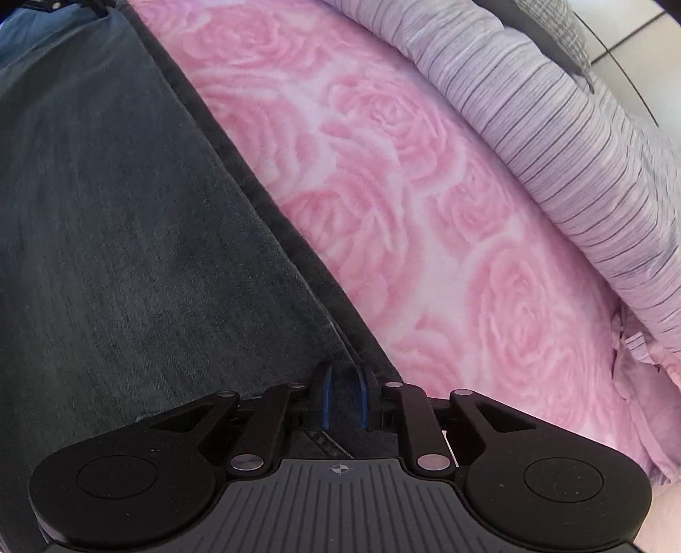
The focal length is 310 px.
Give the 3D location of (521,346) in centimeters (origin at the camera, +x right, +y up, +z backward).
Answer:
(13.1, -3.5, -18.7)

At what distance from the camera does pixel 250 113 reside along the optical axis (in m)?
0.156

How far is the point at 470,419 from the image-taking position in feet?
0.231

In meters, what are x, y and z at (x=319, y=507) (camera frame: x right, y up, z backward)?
(-0.002, -0.035, -0.044)

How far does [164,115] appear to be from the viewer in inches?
4.76

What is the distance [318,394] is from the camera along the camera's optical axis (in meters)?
0.100

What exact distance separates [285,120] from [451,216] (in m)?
0.119

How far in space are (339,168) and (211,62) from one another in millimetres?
120

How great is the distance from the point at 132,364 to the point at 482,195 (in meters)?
0.237

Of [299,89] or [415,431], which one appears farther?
[299,89]

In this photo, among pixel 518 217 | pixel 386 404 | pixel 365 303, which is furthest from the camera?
pixel 518 217

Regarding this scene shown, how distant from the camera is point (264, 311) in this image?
0.125 m

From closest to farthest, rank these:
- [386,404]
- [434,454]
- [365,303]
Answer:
[434,454]
[386,404]
[365,303]

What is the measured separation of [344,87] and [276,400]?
0.207 metres

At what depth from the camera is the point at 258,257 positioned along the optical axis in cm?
12.8

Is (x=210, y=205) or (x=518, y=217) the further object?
(x=518, y=217)

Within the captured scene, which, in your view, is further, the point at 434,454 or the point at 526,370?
the point at 526,370

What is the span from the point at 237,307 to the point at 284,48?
0.200 meters

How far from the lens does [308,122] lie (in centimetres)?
16.8

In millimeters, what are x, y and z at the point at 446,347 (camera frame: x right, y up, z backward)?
(63, -29, -162)

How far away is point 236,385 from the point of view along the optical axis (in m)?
0.116

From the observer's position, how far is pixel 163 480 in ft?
0.151

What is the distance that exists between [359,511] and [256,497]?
0.70 inches
